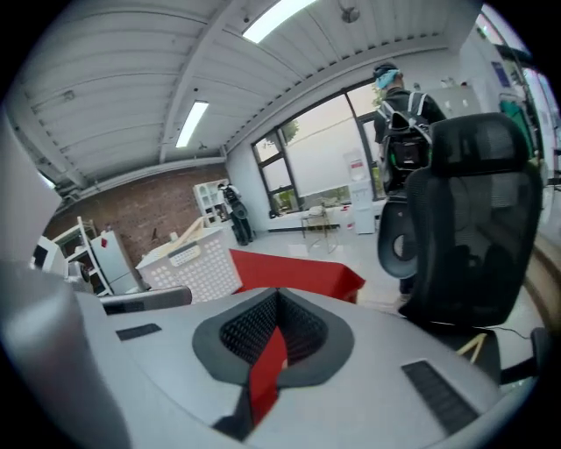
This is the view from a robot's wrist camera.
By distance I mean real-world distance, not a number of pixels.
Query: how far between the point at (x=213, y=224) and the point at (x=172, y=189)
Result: A string stretched from the point at (x=213, y=224) to the point at (x=172, y=189) would measure 1476 millimetres.
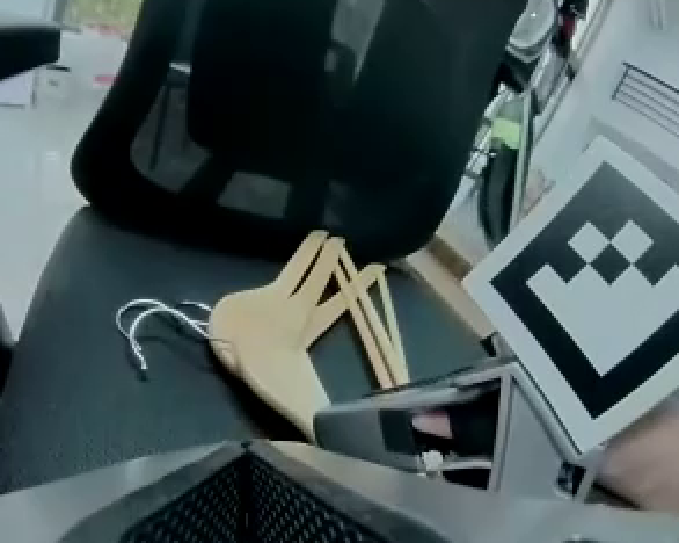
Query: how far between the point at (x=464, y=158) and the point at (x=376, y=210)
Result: A string stretched from the point at (x=464, y=158) to the point at (x=376, y=210) would measure 147 millimetres.
